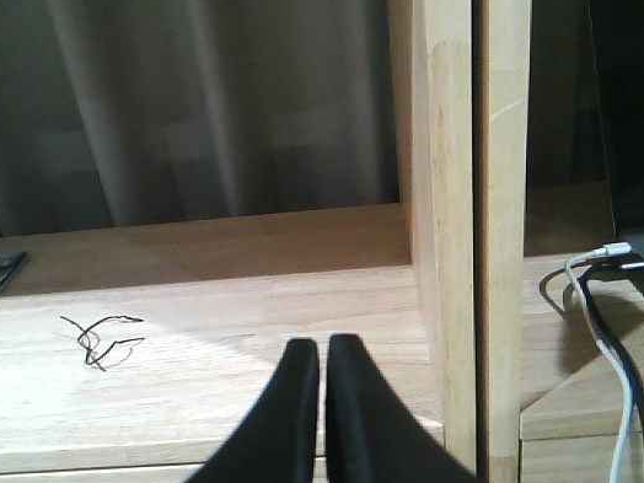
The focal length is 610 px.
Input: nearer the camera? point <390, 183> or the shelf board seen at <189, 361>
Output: The shelf board seen at <189, 361>.
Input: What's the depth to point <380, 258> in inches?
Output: 20.1 inches.
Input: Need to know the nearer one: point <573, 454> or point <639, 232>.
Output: Point <573, 454>.
